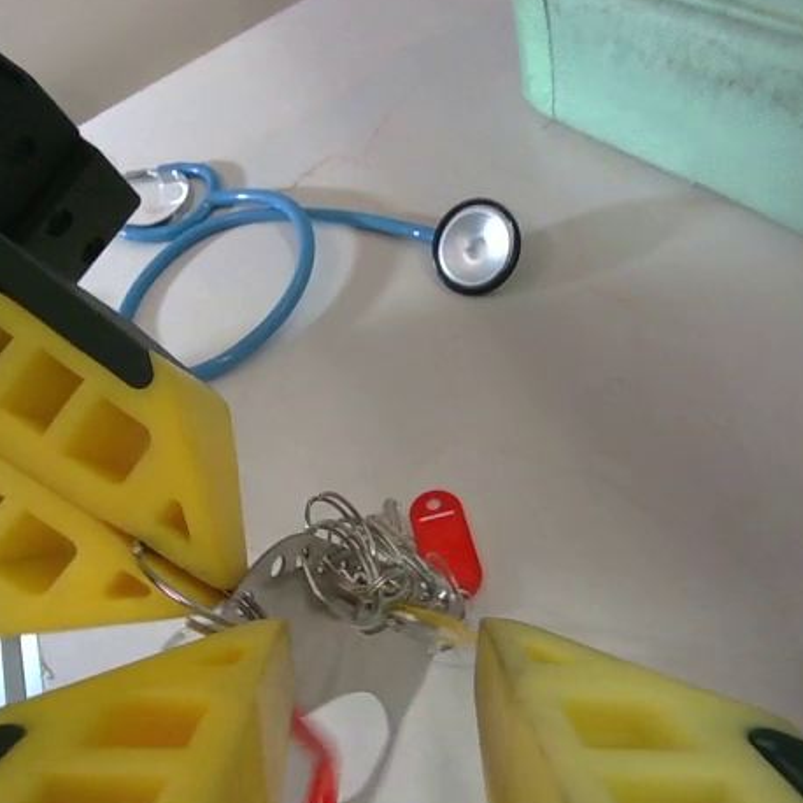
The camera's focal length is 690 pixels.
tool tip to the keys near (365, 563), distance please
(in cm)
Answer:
3.5 centimetres.
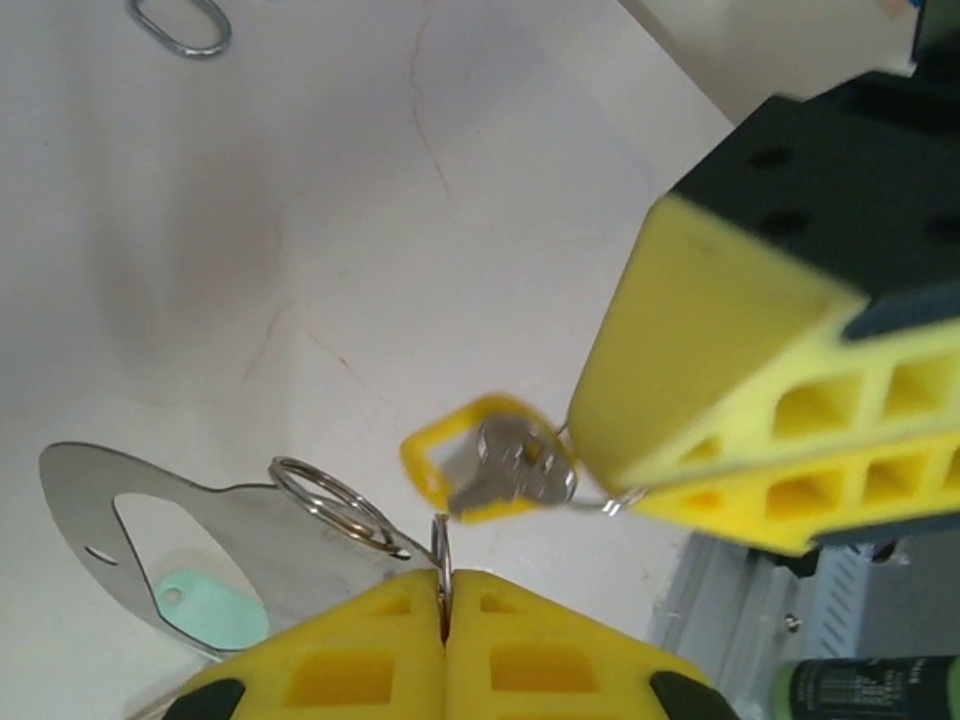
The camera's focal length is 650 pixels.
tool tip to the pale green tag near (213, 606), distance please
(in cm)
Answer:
16.2 centimetres.
